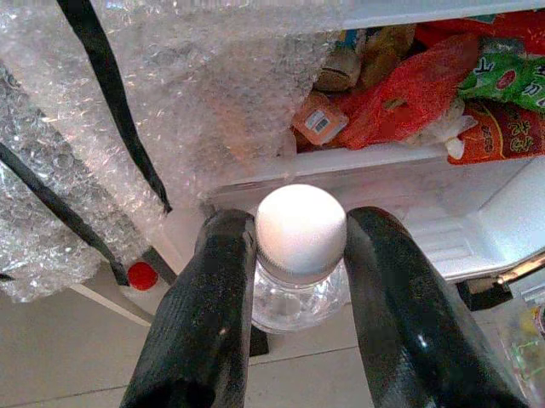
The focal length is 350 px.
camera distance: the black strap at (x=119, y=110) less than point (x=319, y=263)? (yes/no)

no

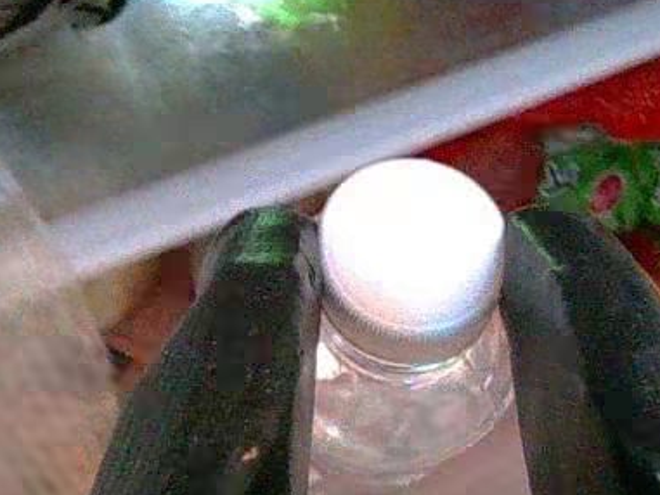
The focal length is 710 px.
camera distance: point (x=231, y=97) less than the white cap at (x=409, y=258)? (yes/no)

no

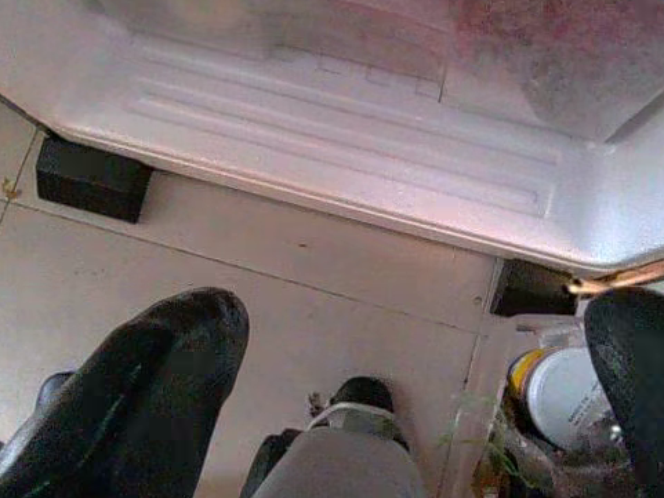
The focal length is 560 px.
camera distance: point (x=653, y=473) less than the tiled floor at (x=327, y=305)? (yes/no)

yes

